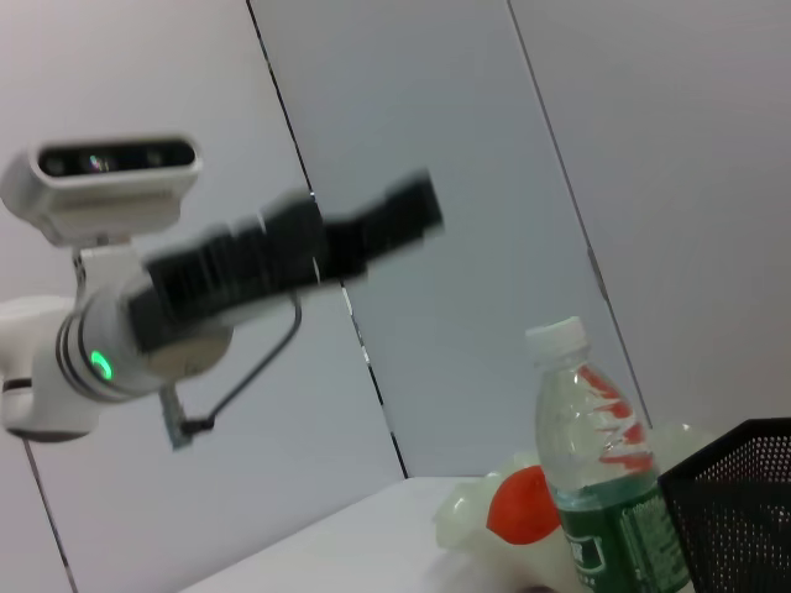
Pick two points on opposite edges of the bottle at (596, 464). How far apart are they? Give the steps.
True span: about 5.6 cm
Endpoints: (548, 480), (649, 448)
Apparent span = sqrt((649 - 548)^2 + (480 - 448)^2) = 106 px
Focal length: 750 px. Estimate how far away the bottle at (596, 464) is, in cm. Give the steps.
Depth = focal length * true span / apparent span = 750 * 5.6 / 106 = 39.6 cm
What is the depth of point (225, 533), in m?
0.858
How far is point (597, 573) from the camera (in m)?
0.398
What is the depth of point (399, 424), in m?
0.964
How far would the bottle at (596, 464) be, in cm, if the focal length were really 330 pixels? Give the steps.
Depth = focal length * true span / apparent span = 330 * 5.6 / 106 = 17.4 cm
